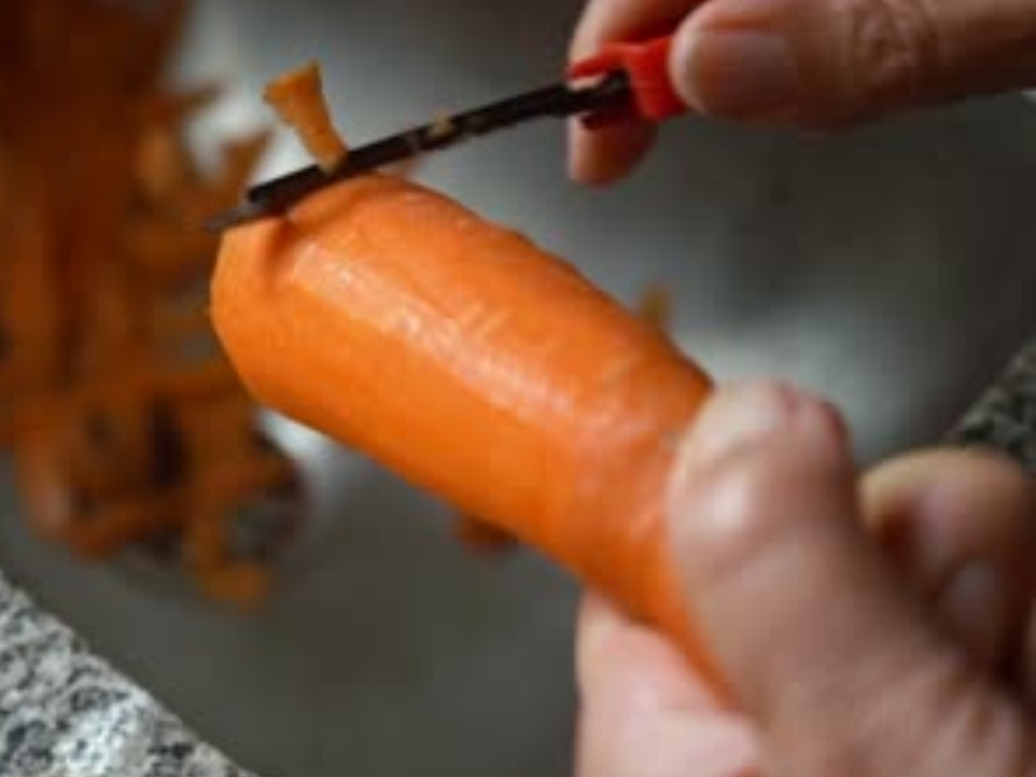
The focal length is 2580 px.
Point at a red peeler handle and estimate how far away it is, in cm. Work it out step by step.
Pixel: (638, 75)
Edge pixels: (596, 54), (687, 106)
Apparent size = sqrt((687 - 596)**2 + (106 - 54)**2) = 105 px
Actual size ~ 1.6 cm
Depth = focal length * actual size / apparent size = 2580 * 1.6 / 105 = 39.3 cm
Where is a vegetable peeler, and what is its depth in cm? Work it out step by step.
Pixel: (575, 96)
Edge pixels: (208, 222), (666, 68)
Apparent size = sqrt((666 - 208)**2 + (222 - 68)**2) = 483 px
Actual size ~ 7.2 cm
Depth = focal length * actual size / apparent size = 2580 * 7.2 / 483 = 38.5 cm
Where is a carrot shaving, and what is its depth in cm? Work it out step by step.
Pixel: (309, 113)
Edge pixels: (285, 75), (337, 166)
Apparent size = sqrt((337 - 285)**2 + (166 - 75)**2) = 105 px
Actual size ~ 1.5 cm
Depth = focal length * actual size / apparent size = 2580 * 1.5 / 105 = 36.9 cm
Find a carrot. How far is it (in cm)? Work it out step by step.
Pixel: (470, 372)
Edge pixels: (246, 225), (694, 645)
Apparent size = sqrt((694 - 246)**2 + (645 - 225)**2) = 614 px
Actual size ~ 8.3 cm
Depth = focal length * actual size / apparent size = 2580 * 8.3 / 614 = 34.9 cm
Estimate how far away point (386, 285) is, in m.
0.356
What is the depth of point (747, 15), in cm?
37.6
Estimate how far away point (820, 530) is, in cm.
30.4
